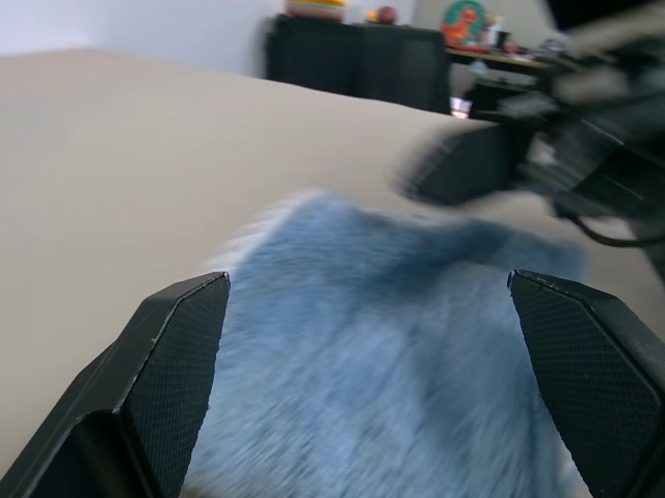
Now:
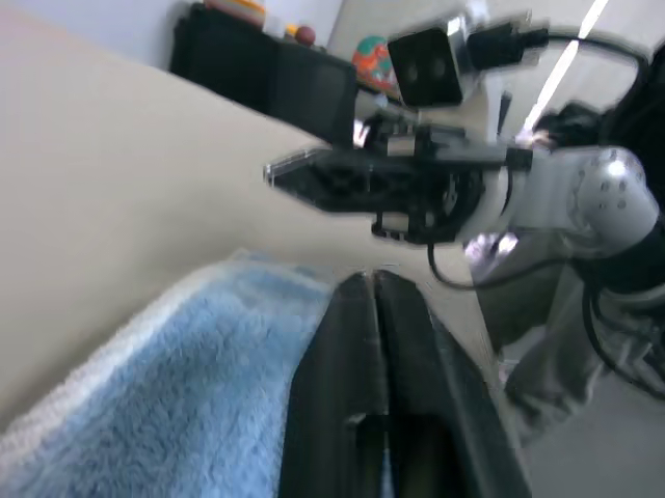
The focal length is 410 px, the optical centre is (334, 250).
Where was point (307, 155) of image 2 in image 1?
moved
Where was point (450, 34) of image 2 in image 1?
out of view
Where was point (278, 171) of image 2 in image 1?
moved
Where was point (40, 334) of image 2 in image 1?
hidden
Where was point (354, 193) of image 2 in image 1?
moved
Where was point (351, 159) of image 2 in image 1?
moved
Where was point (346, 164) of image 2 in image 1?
moved
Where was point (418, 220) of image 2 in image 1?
moved
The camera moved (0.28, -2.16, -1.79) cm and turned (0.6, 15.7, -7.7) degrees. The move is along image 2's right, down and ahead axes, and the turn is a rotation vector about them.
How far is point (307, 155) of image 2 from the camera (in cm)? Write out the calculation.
In image 1: it moved, so can't triangulate
Depth ≈ 16.8 cm
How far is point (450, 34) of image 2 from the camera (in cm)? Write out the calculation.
In image 1: out of view, so can't triangulate
Depth ≈ 18.6 cm
